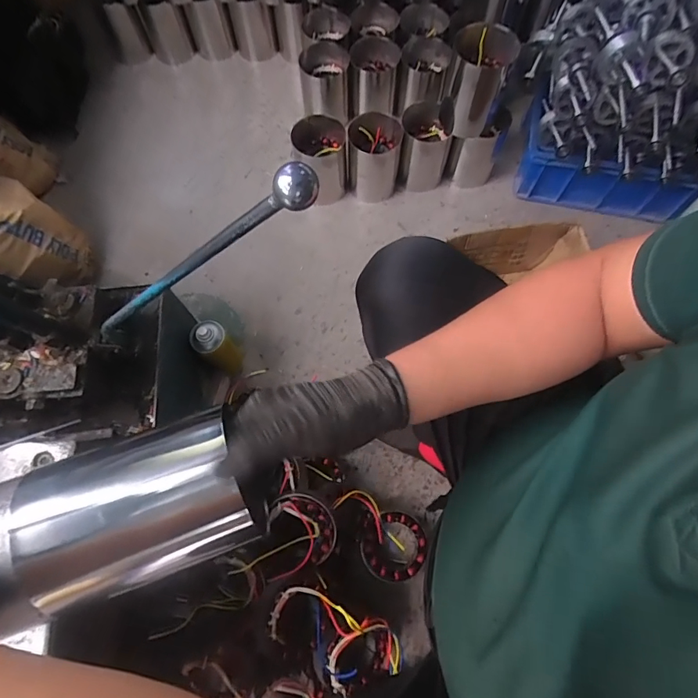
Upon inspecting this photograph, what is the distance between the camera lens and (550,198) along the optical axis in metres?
1.046

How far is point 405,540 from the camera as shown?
0.815 m

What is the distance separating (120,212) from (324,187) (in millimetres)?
531

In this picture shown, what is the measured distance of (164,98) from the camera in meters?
1.218

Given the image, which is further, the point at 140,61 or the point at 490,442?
the point at 140,61

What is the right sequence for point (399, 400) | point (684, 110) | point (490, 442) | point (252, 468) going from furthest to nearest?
point (684, 110) → point (490, 442) → point (399, 400) → point (252, 468)

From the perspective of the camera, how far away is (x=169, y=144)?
3.784 ft

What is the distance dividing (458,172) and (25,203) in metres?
0.964

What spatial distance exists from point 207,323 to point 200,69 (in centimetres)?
87.8

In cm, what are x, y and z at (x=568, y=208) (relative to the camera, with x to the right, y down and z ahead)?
(53.2, -34.2, 106.5)

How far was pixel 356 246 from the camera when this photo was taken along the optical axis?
1046 millimetres

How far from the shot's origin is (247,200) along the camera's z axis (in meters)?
1.038

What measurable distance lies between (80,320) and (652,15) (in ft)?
3.363

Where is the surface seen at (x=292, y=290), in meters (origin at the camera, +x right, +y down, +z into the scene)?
(-0.130, -0.134, 1.011)

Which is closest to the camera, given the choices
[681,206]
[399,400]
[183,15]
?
[399,400]

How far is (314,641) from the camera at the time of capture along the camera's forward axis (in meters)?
0.645

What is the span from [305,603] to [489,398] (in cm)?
47.8

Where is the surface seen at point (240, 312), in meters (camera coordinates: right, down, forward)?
(-0.241, -0.082, 0.976)

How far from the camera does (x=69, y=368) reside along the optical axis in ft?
1.850

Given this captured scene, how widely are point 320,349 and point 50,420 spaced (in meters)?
0.497

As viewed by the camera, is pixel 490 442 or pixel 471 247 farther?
pixel 471 247

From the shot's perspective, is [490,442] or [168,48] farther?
[168,48]

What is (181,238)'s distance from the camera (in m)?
1.077
